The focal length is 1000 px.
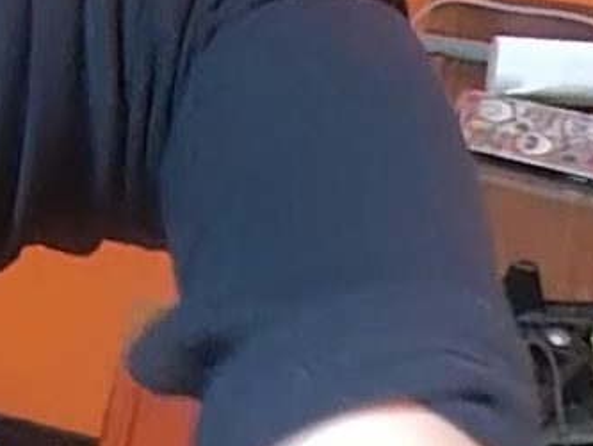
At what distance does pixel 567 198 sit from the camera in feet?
1.79

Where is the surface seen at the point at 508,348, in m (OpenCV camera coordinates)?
(0.080, 0.047, 0.374)

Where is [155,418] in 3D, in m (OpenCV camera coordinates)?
(-0.055, 0.076, 0.390)

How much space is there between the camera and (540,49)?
59.9 cm

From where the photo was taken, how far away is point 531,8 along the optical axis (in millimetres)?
741

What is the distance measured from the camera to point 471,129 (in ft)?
1.93

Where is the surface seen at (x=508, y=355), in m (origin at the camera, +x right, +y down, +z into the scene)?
(0.080, 0.050, 0.376)

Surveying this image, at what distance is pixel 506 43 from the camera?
23.91 inches

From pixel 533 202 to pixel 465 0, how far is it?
255 millimetres

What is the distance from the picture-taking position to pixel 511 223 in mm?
534

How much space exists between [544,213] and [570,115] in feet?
0.28

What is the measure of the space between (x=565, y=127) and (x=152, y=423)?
0.31m

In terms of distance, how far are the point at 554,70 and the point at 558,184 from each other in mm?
84

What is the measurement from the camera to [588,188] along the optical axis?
54.5cm

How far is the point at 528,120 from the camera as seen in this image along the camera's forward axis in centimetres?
58.4

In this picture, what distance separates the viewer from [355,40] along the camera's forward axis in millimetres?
241

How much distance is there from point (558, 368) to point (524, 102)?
255mm
